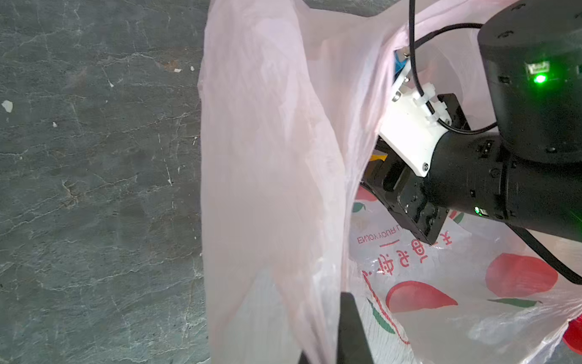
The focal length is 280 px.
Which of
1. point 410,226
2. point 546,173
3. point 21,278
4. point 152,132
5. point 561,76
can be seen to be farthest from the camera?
point 152,132

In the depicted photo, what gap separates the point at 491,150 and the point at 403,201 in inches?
2.48

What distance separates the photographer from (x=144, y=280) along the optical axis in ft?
0.865

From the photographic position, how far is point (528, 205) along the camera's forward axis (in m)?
0.138

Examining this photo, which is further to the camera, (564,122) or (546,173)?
(546,173)

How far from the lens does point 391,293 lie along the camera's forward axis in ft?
0.862

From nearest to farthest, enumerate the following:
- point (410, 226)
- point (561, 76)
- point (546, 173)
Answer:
point (561, 76) → point (546, 173) → point (410, 226)

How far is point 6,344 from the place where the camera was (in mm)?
238

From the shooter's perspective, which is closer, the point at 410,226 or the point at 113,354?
the point at 410,226

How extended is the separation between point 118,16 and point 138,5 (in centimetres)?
2.4

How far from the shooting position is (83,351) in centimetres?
24.5

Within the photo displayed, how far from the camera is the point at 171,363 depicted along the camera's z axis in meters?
0.255

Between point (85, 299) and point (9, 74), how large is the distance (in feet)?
0.622

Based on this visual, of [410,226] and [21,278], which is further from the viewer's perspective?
[21,278]

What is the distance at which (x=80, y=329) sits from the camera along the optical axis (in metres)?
0.248

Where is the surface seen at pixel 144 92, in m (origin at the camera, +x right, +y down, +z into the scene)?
(-0.141, -0.084, 0.300)

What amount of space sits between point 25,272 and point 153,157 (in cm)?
11.2

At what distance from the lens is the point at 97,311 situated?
25.2 centimetres

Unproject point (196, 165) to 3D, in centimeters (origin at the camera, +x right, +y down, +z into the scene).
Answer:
(-8.9, -1.7, 29.6)

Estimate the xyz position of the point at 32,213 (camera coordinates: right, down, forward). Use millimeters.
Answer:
(-195, 20, 257)

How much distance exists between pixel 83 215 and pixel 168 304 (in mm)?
97

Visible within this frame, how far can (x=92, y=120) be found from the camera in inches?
11.14

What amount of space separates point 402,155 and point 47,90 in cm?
30.7
